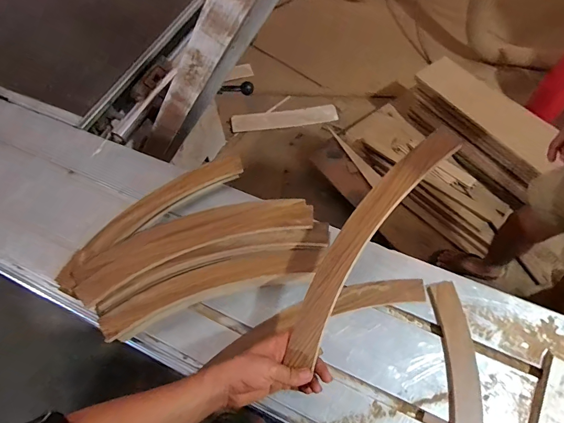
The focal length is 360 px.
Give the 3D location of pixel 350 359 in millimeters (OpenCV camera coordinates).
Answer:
(124, 269, 663)

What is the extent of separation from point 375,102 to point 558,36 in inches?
42.64

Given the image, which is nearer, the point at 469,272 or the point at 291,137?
the point at 469,272

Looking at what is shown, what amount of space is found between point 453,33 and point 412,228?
128.4 centimetres

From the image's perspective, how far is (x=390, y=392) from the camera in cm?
63.6

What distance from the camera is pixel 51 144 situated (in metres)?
0.97

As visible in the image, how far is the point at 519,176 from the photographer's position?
1.53 m

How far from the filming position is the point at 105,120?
1082mm

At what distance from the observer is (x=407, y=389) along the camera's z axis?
24.94 inches

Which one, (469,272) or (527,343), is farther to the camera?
(469,272)

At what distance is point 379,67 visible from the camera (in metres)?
2.32

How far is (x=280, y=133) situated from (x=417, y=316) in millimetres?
1536

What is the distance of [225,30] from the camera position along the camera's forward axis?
616 mm

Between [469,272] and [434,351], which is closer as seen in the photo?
[434,351]

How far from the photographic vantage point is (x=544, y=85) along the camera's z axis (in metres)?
1.85

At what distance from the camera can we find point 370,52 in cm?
240.4

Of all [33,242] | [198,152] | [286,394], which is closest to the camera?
[286,394]

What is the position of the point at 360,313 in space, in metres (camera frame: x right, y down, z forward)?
(0.150, 0.195, 0.698)

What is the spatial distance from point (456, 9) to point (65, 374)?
2.57m

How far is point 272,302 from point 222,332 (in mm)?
111

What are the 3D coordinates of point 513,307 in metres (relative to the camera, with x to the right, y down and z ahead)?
(0.448, 0.185, 0.705)

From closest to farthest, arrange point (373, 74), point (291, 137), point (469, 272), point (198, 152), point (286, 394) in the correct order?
point (286, 394), point (469, 272), point (198, 152), point (291, 137), point (373, 74)

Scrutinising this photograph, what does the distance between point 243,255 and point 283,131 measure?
4.908 ft
